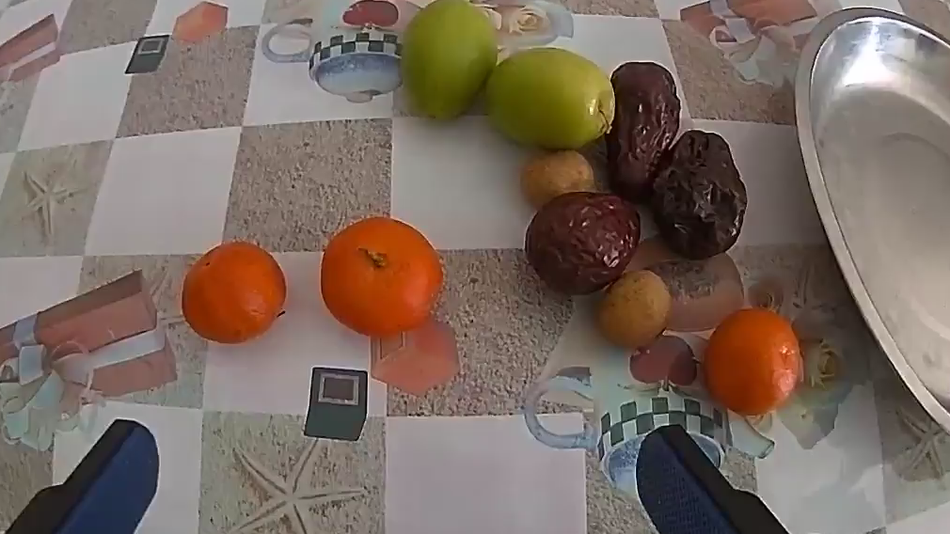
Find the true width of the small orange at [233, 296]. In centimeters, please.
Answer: 3.3
